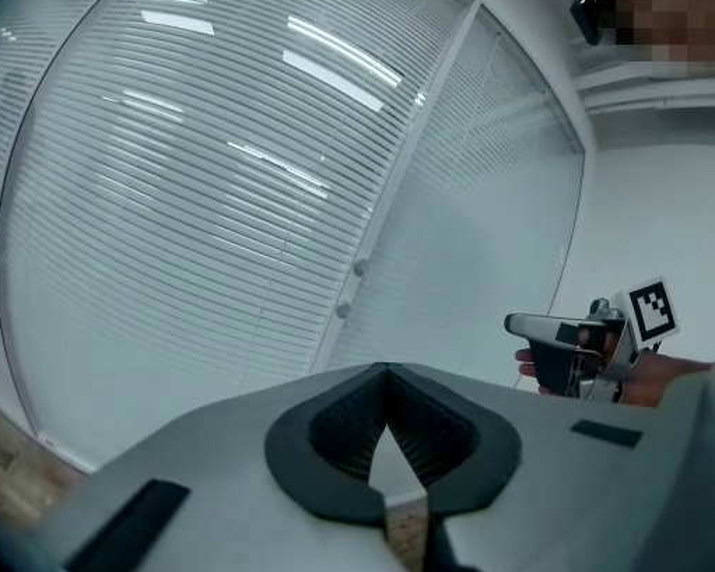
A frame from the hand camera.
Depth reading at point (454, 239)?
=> In this image, the depth of point (454, 239) is roughly 24.0 inches.
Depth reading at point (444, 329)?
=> In this image, the depth of point (444, 329) is roughly 27.0 inches.
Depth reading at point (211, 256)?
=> In this image, the depth of point (211, 256) is roughly 17.2 inches.
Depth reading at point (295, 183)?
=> In this image, the depth of point (295, 183) is roughly 17.6 inches.
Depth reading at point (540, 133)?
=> In this image, the depth of point (540, 133) is roughly 24.5 inches.
